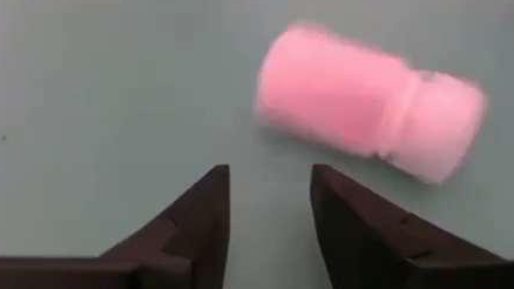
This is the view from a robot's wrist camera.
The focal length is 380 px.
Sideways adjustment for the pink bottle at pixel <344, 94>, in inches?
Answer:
0.9 in to the right
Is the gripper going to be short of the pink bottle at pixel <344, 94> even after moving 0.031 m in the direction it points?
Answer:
No
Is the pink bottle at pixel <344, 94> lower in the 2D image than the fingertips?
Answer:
No
